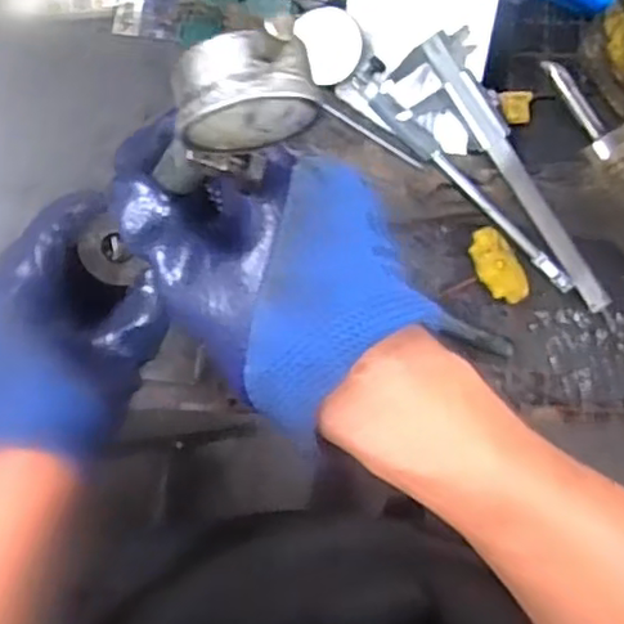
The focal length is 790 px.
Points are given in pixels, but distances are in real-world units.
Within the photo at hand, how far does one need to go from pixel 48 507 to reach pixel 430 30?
1.328 ft

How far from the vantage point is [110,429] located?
0.373 meters

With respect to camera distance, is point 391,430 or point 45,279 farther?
point 45,279

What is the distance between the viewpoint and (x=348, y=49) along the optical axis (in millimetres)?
564

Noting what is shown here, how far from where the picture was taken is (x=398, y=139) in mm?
573

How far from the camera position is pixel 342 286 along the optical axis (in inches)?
10.37

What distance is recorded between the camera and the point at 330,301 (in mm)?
262

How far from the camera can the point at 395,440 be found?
274mm

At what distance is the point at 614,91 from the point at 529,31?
0.248ft

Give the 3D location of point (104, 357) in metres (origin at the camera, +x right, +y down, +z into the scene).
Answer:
(-0.099, 0.021, 0.370)

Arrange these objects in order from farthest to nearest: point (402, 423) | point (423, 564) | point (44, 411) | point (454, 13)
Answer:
point (454, 13)
point (423, 564)
point (44, 411)
point (402, 423)

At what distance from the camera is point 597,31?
1.909ft

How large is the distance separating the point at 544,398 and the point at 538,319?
0.185 ft

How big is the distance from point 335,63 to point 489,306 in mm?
209

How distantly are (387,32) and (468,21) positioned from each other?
0.056m

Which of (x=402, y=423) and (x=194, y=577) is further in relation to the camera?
(x=194, y=577)

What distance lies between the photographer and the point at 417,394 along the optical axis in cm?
27.5

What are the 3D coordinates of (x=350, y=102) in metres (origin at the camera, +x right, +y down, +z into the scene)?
(0.028, -0.155, 0.585)

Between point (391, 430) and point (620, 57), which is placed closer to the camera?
point (391, 430)

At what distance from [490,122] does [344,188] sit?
0.318 m

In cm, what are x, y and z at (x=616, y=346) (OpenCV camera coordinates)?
(21.7, 2.5, 58.4)

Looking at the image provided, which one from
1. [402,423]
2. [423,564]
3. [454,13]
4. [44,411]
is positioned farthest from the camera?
[454,13]

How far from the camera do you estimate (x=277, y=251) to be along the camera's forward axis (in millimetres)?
259
